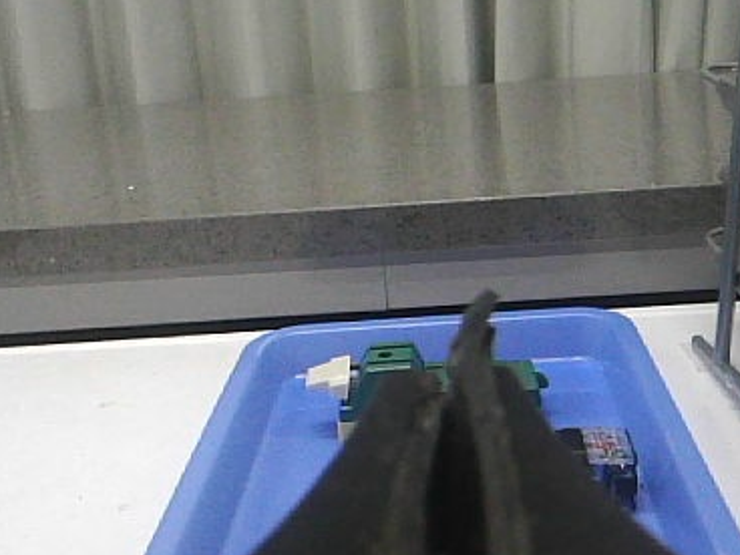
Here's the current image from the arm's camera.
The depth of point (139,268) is 30.6 inches.
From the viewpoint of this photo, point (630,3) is 48.9 inches away.
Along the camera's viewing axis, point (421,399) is 4.4 inches out.
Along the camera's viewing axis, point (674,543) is 18.2 inches out.
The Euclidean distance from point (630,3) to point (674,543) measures 36.9 inches.
